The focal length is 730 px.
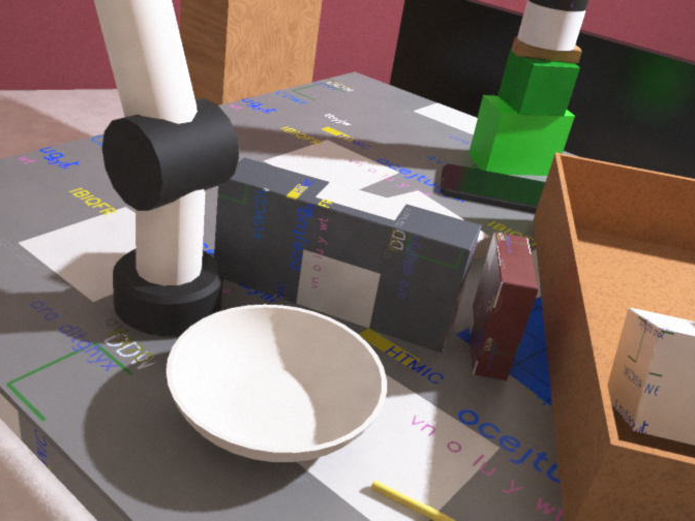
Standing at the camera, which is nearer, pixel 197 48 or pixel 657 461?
pixel 657 461

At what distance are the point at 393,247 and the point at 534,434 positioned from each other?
15.6 centimetres

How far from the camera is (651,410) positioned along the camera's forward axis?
454mm

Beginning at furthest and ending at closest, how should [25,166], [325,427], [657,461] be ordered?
[25,166]
[325,427]
[657,461]

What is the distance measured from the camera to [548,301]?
1.964 feet

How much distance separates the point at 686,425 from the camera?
453mm

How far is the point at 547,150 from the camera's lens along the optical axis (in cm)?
84.4

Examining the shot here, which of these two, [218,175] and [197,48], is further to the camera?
[197,48]

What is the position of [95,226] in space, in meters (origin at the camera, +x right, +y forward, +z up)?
(-0.219, 0.622, 0.029)

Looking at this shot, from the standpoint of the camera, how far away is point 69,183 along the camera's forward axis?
0.681 metres

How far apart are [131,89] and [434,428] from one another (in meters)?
0.289

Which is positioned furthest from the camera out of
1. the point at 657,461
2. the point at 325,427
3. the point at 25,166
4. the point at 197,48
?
the point at 197,48

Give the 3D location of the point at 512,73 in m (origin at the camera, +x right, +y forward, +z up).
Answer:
(0.182, 0.817, 0.207)

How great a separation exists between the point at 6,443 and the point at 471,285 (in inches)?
43.13

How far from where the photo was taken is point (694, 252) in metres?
0.740

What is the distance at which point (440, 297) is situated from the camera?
0.522 m

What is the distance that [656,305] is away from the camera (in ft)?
2.108

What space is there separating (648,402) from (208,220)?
1.286ft

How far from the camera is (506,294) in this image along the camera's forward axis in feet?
1.607

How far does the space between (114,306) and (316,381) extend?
160mm

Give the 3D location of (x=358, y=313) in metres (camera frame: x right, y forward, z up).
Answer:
(0.008, 0.553, -0.040)

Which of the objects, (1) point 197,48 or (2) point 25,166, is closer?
(2) point 25,166

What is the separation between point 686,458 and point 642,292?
0.304m
